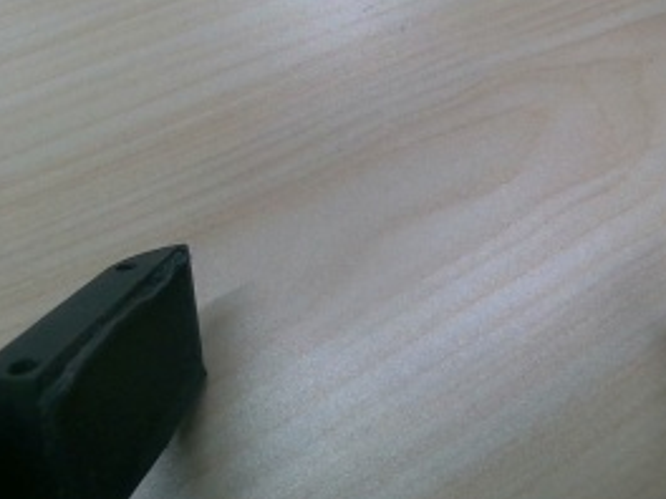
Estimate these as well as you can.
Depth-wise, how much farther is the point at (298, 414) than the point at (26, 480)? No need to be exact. 39 millimeters
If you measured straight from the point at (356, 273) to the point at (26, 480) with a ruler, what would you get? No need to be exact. 64 millimeters
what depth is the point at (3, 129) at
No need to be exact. 131 millimeters
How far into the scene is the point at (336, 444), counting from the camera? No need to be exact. 93 millimeters
